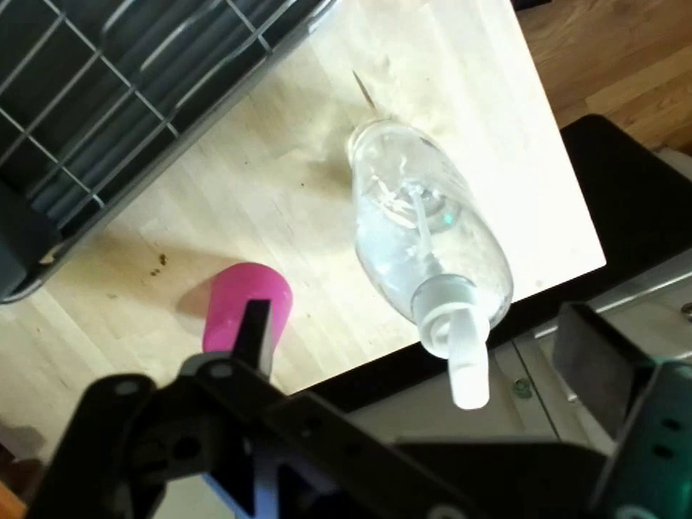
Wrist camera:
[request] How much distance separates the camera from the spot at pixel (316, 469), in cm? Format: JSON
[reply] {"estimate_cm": 8.0}
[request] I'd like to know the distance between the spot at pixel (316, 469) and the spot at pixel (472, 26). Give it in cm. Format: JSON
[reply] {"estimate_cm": 38.3}
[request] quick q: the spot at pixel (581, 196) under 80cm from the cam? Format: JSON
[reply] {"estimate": true}
